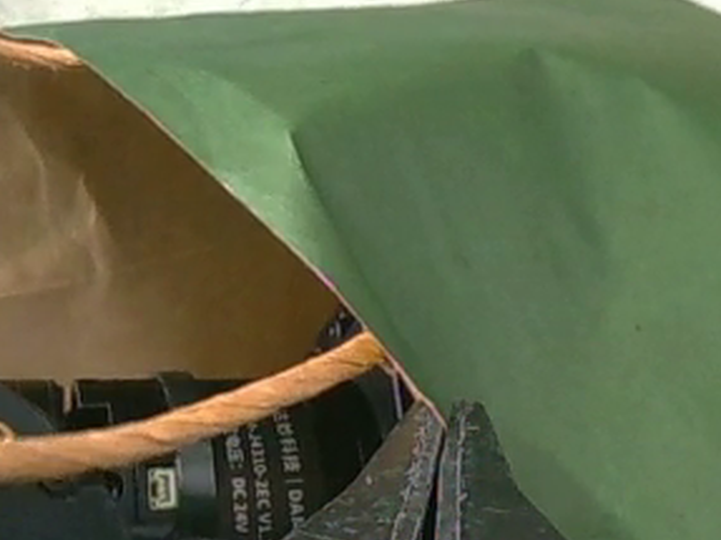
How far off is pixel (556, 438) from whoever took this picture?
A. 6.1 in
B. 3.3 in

A

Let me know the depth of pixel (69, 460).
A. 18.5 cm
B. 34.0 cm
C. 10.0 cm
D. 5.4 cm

C

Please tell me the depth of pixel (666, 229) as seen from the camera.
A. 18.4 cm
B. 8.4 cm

A

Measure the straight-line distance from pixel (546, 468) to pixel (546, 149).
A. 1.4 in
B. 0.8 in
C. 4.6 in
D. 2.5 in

D

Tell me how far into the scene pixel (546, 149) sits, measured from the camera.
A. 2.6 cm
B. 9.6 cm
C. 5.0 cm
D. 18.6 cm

D

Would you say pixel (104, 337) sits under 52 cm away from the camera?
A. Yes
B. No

A

